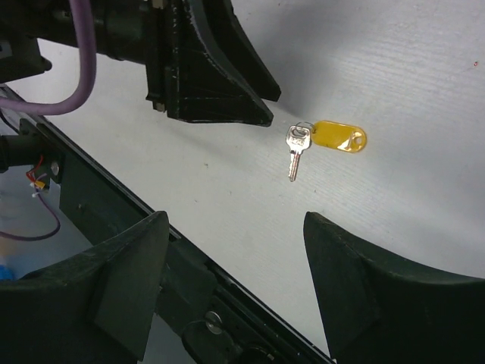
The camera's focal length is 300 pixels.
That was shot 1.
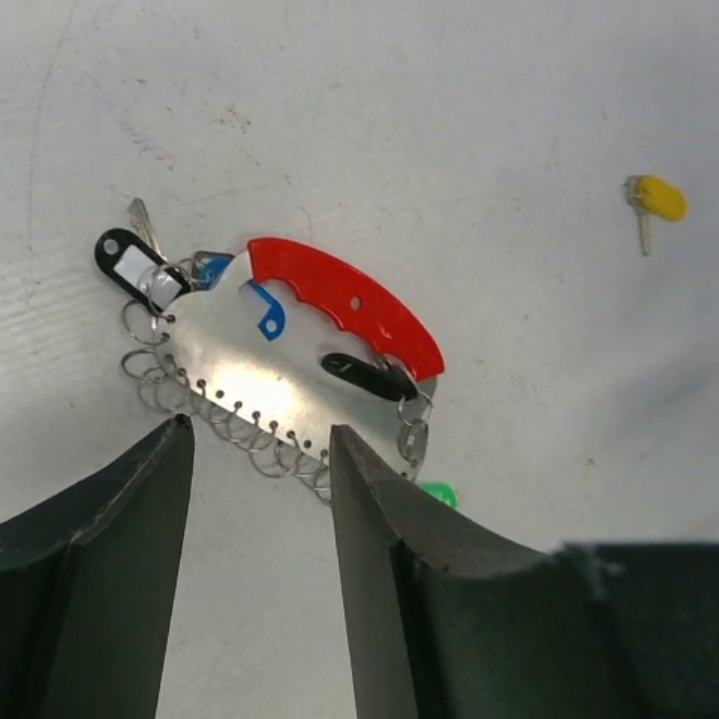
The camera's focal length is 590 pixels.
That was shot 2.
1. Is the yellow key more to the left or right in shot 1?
Right.
